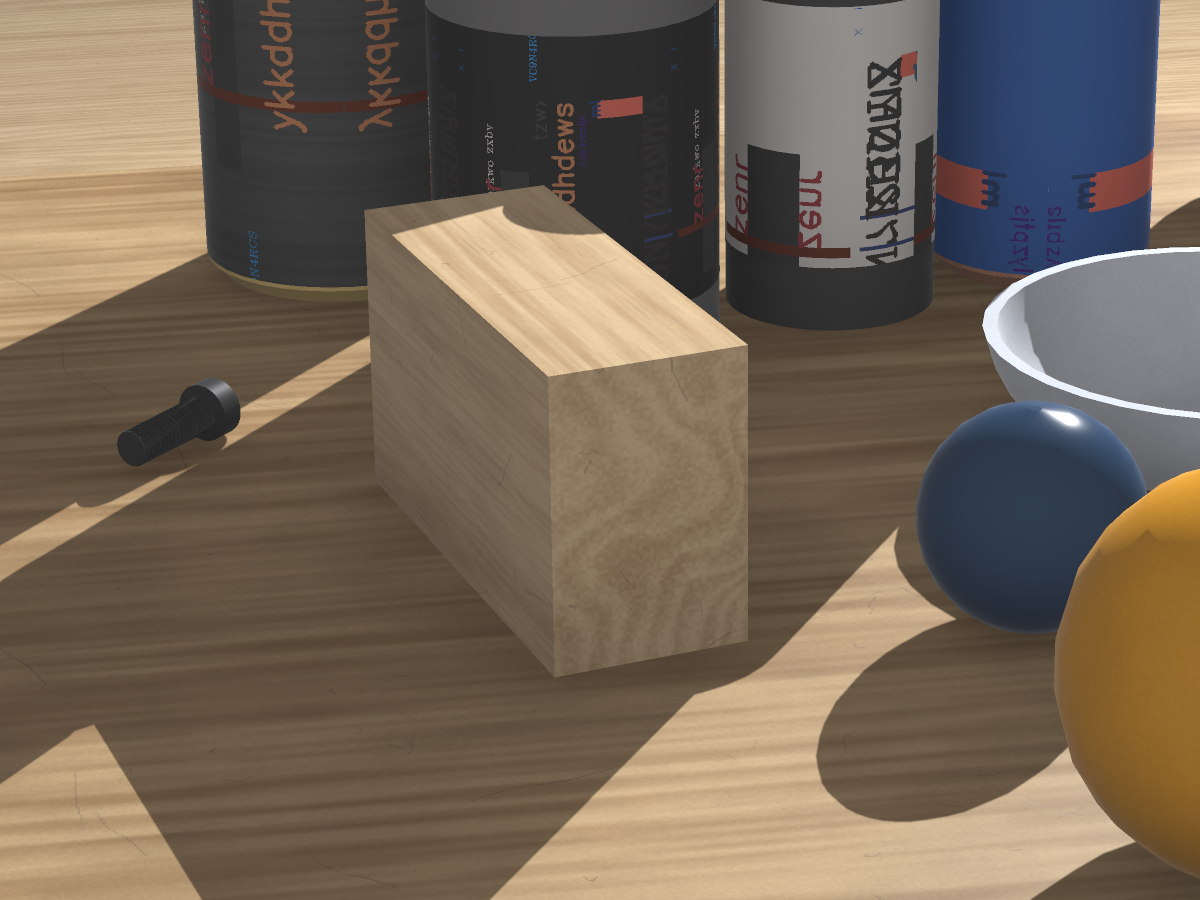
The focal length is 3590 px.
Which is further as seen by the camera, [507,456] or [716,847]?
[507,456]

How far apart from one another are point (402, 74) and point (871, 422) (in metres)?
0.141

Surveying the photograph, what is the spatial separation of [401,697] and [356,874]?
0.213ft

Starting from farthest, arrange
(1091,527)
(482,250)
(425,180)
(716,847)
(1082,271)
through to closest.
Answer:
1. (425,180)
2. (1082,271)
3. (482,250)
4. (1091,527)
5. (716,847)

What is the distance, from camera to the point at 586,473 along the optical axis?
63.6 centimetres

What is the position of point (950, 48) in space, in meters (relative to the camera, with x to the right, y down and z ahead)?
(0.080, -0.092, 0.823)

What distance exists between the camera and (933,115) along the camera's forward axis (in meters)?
0.810

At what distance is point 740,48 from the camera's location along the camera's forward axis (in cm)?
80.1

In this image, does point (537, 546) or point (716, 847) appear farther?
point (537, 546)

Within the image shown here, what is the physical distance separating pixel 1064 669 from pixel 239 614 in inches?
7.10

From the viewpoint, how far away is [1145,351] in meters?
0.767

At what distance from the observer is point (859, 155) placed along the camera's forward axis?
0.798 m

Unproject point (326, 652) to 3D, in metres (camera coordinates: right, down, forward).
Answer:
(-0.050, 0.037, 0.660)

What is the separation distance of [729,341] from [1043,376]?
0.089m

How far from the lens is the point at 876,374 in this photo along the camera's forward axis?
0.787m

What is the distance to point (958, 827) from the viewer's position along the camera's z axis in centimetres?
59.4

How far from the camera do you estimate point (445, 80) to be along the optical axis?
0.773 metres
